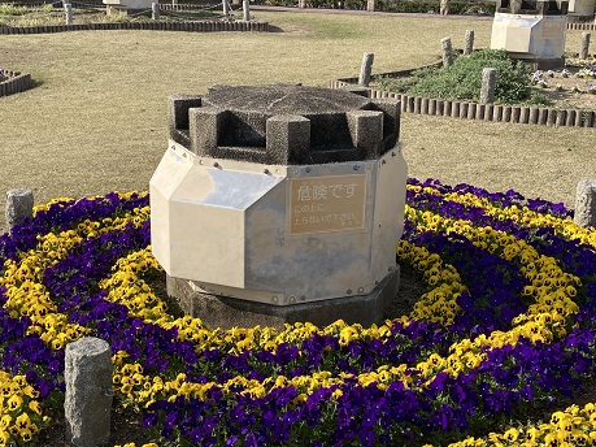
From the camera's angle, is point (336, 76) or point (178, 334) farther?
point (336, 76)

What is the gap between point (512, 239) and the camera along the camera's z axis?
6.93 metres

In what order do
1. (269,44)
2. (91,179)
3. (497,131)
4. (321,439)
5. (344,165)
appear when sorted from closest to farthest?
(321,439) < (344,165) < (91,179) < (497,131) < (269,44)

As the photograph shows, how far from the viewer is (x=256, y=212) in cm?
506

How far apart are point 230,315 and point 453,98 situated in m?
9.72

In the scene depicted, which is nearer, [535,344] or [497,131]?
[535,344]

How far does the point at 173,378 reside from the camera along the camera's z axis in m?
4.85

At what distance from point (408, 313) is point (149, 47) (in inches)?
679

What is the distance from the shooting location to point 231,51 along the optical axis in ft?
70.3

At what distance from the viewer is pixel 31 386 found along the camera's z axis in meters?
4.56

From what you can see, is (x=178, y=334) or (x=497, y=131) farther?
(x=497, y=131)

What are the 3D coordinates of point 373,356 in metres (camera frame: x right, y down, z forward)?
(0.45, 0.80, 5.06)

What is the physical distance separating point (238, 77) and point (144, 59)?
3.57 metres

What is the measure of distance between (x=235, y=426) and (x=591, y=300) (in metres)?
2.79

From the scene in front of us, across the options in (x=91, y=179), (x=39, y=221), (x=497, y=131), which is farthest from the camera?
(x=497, y=131)

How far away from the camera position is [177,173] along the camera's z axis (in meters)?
5.38

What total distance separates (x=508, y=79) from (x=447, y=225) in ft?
25.9

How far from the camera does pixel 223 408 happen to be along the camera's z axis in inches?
175

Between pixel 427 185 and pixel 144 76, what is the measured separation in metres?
10.2

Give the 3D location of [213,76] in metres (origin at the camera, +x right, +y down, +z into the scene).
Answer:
(-1.71, -2.98, 17.36)

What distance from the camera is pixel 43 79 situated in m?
16.8

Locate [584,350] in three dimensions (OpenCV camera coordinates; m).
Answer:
(1.75, 0.77, 5.11)

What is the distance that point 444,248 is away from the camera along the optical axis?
268 inches
